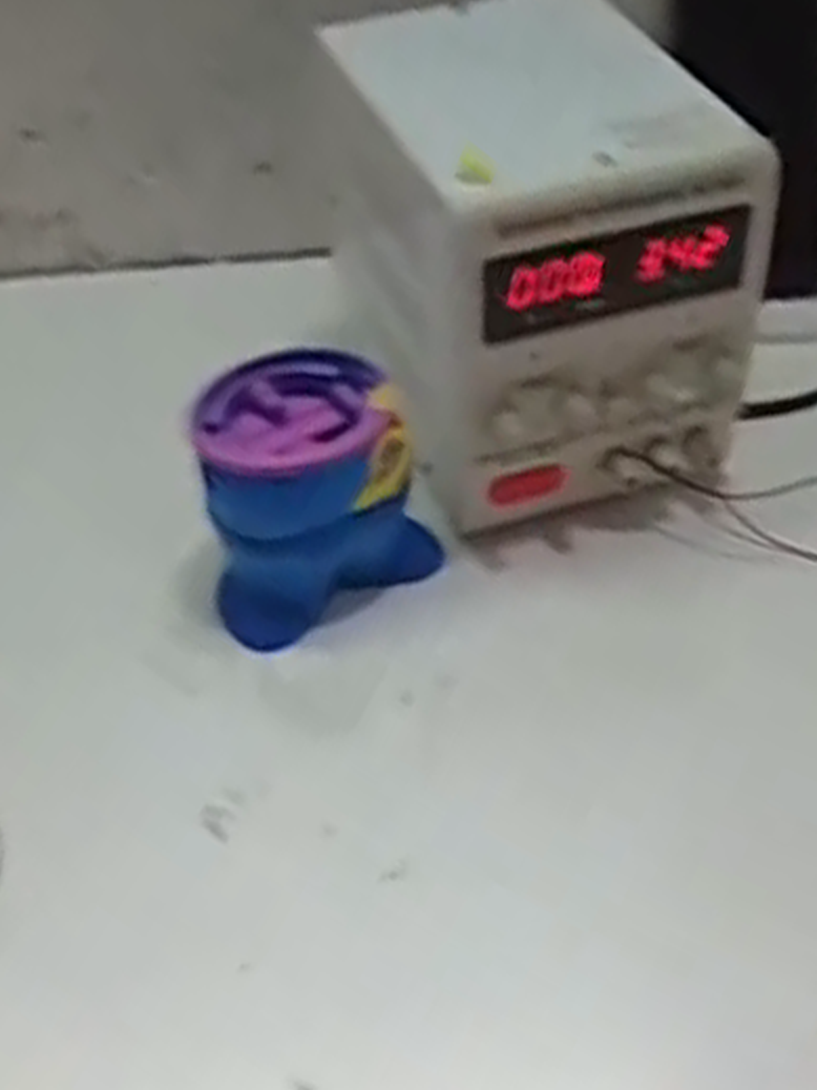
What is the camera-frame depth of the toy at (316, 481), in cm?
57.6
